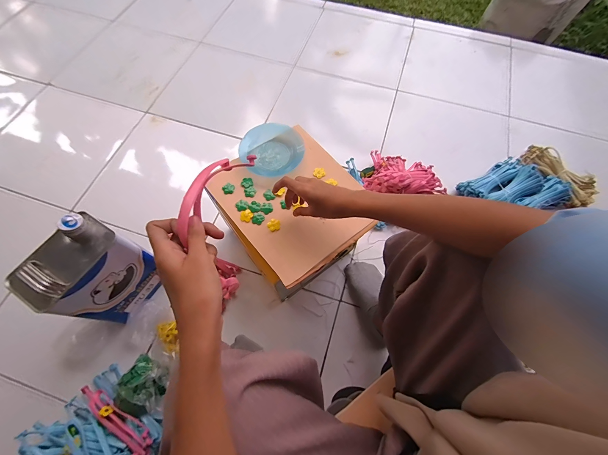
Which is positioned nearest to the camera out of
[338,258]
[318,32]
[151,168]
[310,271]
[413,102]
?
[310,271]

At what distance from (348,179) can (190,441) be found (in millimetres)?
453

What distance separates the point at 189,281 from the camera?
22.9 cm

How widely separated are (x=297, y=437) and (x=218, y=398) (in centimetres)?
11.3

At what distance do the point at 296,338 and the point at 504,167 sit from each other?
0.747 metres

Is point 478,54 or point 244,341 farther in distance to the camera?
point 478,54

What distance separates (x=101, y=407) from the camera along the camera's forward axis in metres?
0.544

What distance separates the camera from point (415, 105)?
99.3 cm

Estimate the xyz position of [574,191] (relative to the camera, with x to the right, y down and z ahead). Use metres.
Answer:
(0.730, -0.096, 0.732)

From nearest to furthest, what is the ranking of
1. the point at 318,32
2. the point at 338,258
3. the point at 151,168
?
the point at 338,258
the point at 151,168
the point at 318,32

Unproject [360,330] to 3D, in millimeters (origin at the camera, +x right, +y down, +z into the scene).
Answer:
(136, 250, 656)

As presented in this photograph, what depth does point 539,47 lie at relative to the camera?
1009 mm

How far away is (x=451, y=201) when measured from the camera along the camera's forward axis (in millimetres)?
318

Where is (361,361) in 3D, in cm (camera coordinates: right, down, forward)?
(13.4, 31.1, 63.1)

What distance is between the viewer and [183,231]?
0.256m

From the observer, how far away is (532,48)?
1017mm

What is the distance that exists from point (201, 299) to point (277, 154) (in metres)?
0.393

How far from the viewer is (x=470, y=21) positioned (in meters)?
1.555

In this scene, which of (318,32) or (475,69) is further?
(318,32)

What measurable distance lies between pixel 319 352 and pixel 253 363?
1.271 feet

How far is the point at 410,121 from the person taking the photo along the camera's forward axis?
40.84 inches

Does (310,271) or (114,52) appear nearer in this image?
(310,271)

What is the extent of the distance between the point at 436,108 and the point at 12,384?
1399 mm
